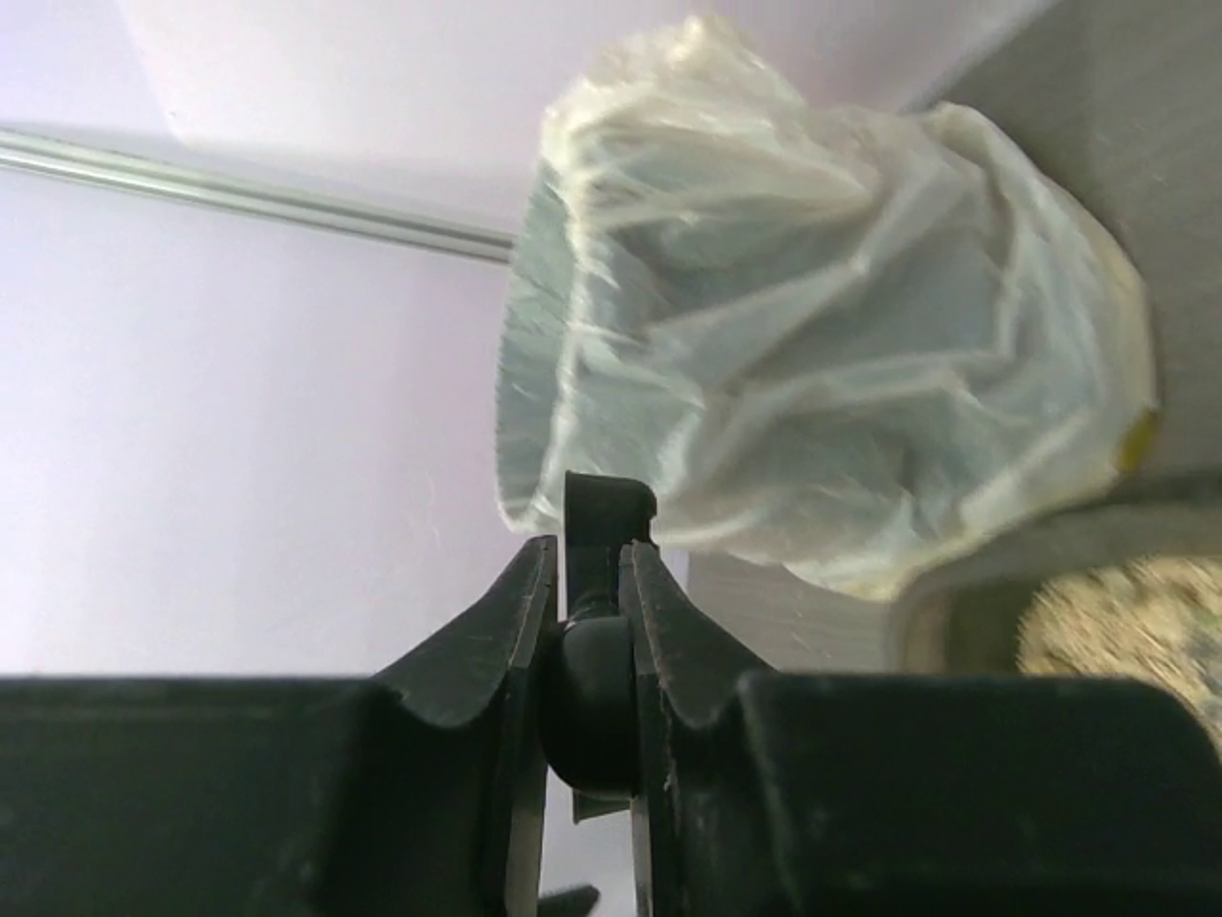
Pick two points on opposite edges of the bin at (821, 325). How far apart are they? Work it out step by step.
Real size ≈ 38.4 cm
Edges: (515, 255), (1153, 382)
Apparent size = √((1153 - 515)² + (382 - 255)²) = 651 px
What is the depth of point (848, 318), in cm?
36.8
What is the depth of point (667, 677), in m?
0.080
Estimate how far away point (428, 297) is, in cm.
87.2
